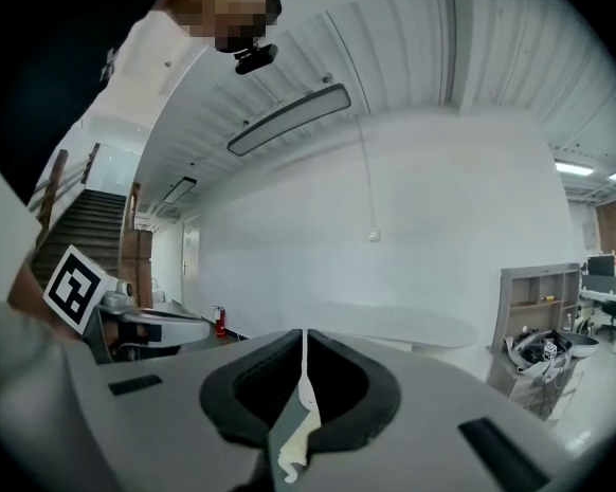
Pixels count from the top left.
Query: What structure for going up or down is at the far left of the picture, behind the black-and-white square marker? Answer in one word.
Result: Stairs
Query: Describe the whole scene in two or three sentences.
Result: This is a wide, fisheye view of a bright indoor room with white walls and a ribbed white ceiling with long light fixtures. A gripper with dark parts fills the bottom of the view, and a black-and-white square marker is on the left in front of a staircase. A white table with a rounded end stands by the wall, and a wooden unit with shelves and some clutter is on the right.
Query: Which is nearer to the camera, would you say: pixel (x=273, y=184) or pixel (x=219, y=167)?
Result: Pixel (x=273, y=184)
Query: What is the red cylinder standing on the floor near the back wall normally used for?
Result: It is a fire extinguisher, used for putting out small fires.
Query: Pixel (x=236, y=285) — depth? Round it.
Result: ~2.0 metres
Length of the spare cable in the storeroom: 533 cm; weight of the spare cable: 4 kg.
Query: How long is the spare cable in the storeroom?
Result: The spare cable is 533 cm long.
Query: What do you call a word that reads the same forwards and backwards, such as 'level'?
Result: A word that reads the same in both directions is called a palindrome.
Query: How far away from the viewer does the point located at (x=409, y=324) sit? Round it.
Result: ~1.1 metres
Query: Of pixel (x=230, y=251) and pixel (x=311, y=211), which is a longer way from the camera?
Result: Pixel (x=230, y=251)
